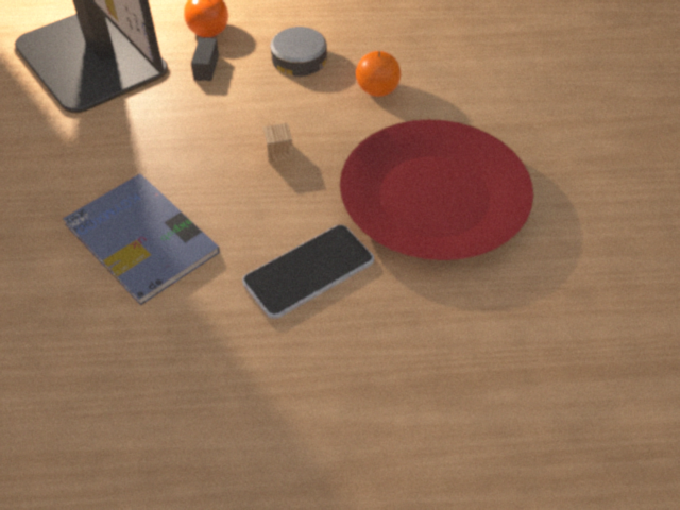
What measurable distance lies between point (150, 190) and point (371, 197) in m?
0.29

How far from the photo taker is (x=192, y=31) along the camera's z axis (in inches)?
48.09

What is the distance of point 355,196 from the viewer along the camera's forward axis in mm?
1008

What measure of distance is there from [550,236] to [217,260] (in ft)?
1.37

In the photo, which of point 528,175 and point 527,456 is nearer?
point 527,456

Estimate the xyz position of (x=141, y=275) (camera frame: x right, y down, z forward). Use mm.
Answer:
(-236, 25, 935)

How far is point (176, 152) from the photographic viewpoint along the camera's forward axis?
108.2cm

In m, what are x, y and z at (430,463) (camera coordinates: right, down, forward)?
(0.093, 0.213, 0.799)

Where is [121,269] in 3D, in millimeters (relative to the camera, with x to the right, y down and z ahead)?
(-262, 17, 941)

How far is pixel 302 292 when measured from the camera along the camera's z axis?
0.92 m

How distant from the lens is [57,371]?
868 mm

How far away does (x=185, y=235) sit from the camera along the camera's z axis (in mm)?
973

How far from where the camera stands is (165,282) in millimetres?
929

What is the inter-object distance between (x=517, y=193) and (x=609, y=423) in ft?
1.04

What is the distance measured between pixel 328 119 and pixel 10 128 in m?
0.45

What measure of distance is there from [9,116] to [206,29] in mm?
319

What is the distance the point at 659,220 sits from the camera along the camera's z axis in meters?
1.00

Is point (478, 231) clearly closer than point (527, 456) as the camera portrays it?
No

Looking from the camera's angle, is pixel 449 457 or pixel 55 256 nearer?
pixel 449 457

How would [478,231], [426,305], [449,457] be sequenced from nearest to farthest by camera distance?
1. [449,457]
2. [426,305]
3. [478,231]

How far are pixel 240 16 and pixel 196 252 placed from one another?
1.649 ft

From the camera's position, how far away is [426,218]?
100.0 centimetres

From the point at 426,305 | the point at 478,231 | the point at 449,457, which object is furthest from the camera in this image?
the point at 478,231
